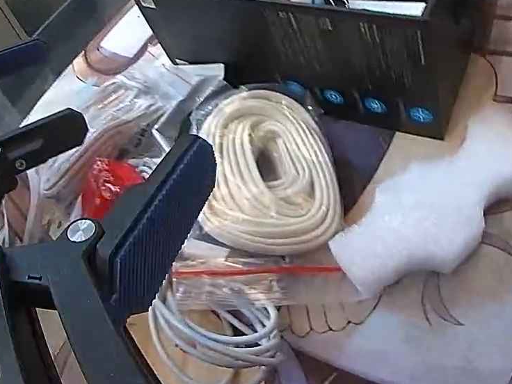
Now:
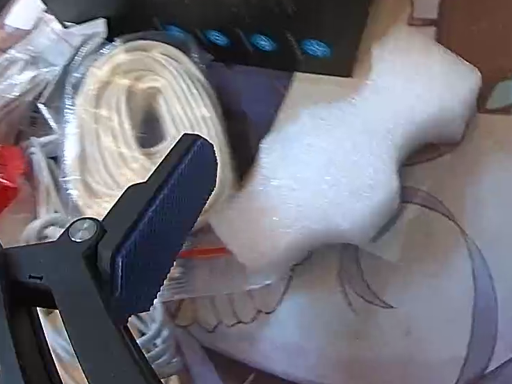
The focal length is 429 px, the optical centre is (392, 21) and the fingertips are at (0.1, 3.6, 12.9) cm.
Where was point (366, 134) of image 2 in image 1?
[458, 187]
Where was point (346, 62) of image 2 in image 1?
[442, 127]
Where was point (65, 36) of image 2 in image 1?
[177, 72]
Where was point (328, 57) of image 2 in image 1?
[429, 122]
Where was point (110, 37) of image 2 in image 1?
[233, 82]
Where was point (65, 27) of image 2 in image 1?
[176, 64]
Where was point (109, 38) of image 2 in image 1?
[232, 84]
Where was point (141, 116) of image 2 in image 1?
[259, 154]
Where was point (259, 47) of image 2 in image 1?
[371, 109]
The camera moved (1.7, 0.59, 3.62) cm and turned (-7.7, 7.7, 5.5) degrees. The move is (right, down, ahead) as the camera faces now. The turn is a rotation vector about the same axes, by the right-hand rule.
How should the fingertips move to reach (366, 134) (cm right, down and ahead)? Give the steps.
In image 1: (458, 187)
Lens distortion: too large to triangulate
Estimated depth ≈ 11.8 cm
Right of the camera = (x − centre x) × depth / focal length = (366 − 392) × 11.8 / 429 = -0.7 cm
Down from the camera = (y − centre y) × depth / focal length = (134 − 21) × 11.8 / 429 = 3.1 cm
From the fingertips = (right, down, depth) − fingertips = (-0.7, 3.1, 11.8) − (0.1, 3.6, 12.9) = (-0.8, -0.5, -1.1) cm
If I closed now, would that point be between the fingertips? yes
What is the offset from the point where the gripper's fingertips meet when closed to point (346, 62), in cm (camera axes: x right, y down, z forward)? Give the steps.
In image 1: (442, 127)
Lens distortion: small
Corrected for the turn = (442, 127) rotated by (7.7, -7.7, -5.5) degrees = (391, 65)
Disparity in x = 391 − 346 = 45 px
Pixels from centre = 391 − 392 = -1 px
Depth = (focal length × move right − pixels from centre × move ahead) / disparity = (429 × 1.7 − (-1) × 3.62) / 45 = (729.3 − (-3.62)) / 45 = 732.92 / 45 = 16.3 cm
Right of the camera = (x − centre x) × depth / focal length = (346 − 392) × 16.3 / 429 = -1.7 cm
Down from the camera = (y − centre y) × depth / focal length = (62 − 21) × 16.3 / 429 = 1.6 cm
From the fingertips = (right, down, depth) − fingertips = (-1.7, 1.6, 16.3) − (0.1, 3.6, 12.9) = (-1.8, -2.0, 3.4) cm
If I closed now, would that point be between the fingertips? no
